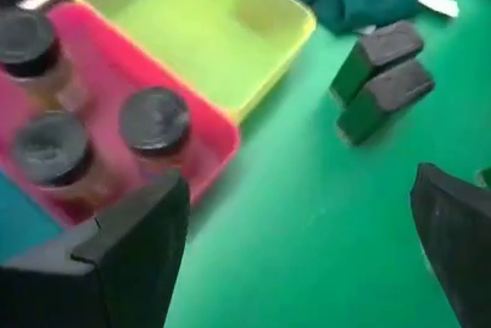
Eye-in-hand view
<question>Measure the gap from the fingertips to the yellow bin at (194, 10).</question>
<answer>The gap is 34.0 centimetres.</answer>
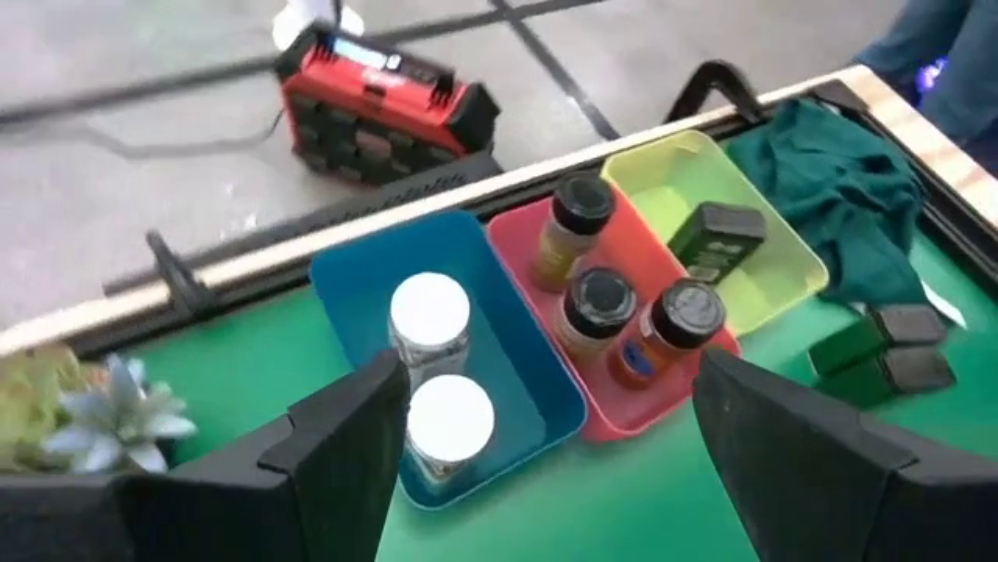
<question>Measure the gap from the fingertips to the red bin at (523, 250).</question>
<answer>The gap is 32.9 centimetres.</answer>
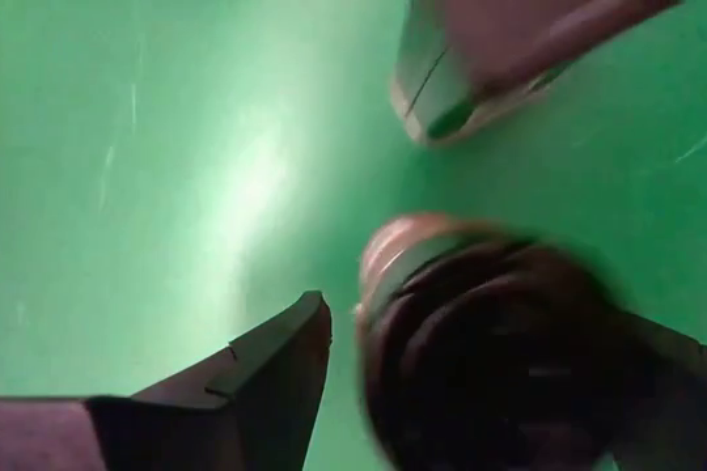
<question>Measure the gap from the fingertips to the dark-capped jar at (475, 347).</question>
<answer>The gap is 3.4 centimetres.</answer>
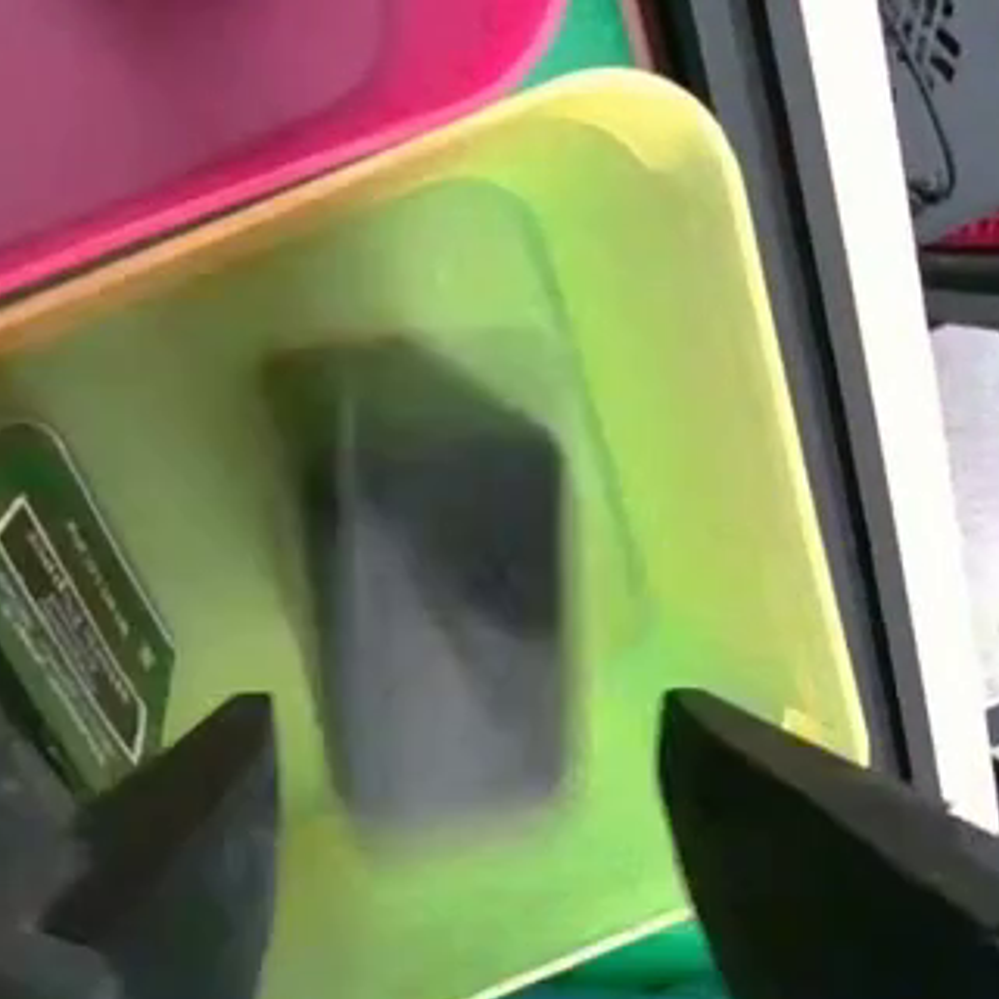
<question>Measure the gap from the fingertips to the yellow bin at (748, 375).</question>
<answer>The gap is 7.4 centimetres.</answer>
